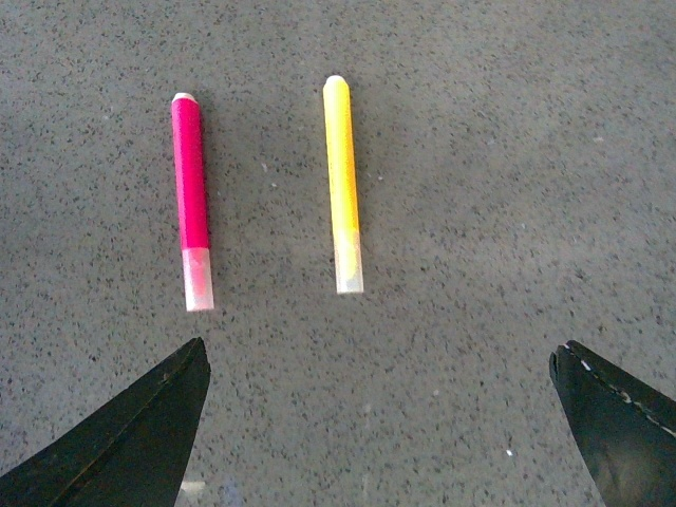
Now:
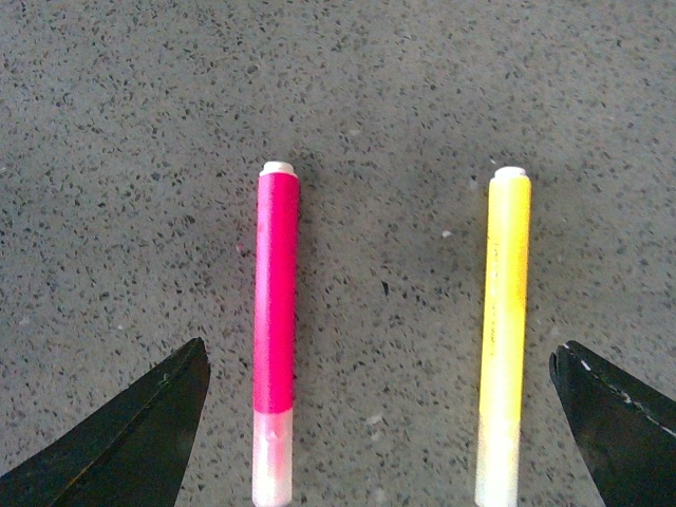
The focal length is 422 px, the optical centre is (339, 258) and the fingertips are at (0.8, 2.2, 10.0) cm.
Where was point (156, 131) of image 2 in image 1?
[102, 89]
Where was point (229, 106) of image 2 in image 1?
[149, 67]
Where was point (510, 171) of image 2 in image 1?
[334, 78]
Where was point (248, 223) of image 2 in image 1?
[169, 139]
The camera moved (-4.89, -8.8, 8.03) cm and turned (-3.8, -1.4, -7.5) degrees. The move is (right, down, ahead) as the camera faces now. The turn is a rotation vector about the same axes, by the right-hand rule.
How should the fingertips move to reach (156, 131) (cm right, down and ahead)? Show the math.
In image 1: (102, 89)
Lens distortion: small
With the camera's turn undone = (102, 89) rotated by (3.8, 1.4, 7.5) degrees = (134, 28)
Parallax in y = 28 − 131 = -103 px
Pixels from centre = 28 − 258 = -230 px
Depth = (focal length × move down − pixels from centre × move ahead) ÷ parallax = (422 × (-8.8) − (-230) × 8.03) ÷ (-103) = (-3713.6 − (-1846.9)) ÷ (-103) = -1866.7 ÷ (-103) = 18.1 cm
Right of the camera = (x − centre x) × depth ÷ focal length = (156 − 339) × 18.1 ÷ 422 = -7.8 cm
Down from the camera = (y − centre y) × depth ÷ focal length = (131 − 258) × 18.1 ÷ 422 = -5.4 cm
From the fingertips = (right, down, depth) − fingertips = (-7.8, -5.4, 18.1) − (0.8, 2.2, 10.0) = (-8.6, -7.6, 8.1) cm
Between the fingers? no
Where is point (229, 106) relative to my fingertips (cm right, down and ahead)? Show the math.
In image 1: (149, 67)
Lens distortion: small
With the camera's turn undone = (149, 67) rotated by (3.8, 1.4, 7.5) degrees = (184, 11)
Parallax in y = 11 − 106 = -95 px
Pixels from centre = 11 − 258 = -247 px
Depth = (focal length × move down − pixels from centre × move ahead) ÷ parallax = (422 × (-8.8) − (-247) × 8.03) ÷ (-95) = (-3713.6 − (-1983.41)) ÷ (-95) = -1730.19 ÷ (-95) = 18.2 cm
Right of the camera = (x − centre x) × depth ÷ focal length = (229 − 339) × 18.2 ÷ 422 = -4.7 cm
Down from the camera = (y − centre y) × depth ÷ focal length = (106 − 258) × 18.2 ÷ 422 = -6.6 cm
From the fingertips = (right, down, depth) − fingertips = (-4.7, -6.6, 18.2) − (0.8, 2.2, 10.0) = (-5.5, -8.8, 8.2) cm
Between the fingers? no
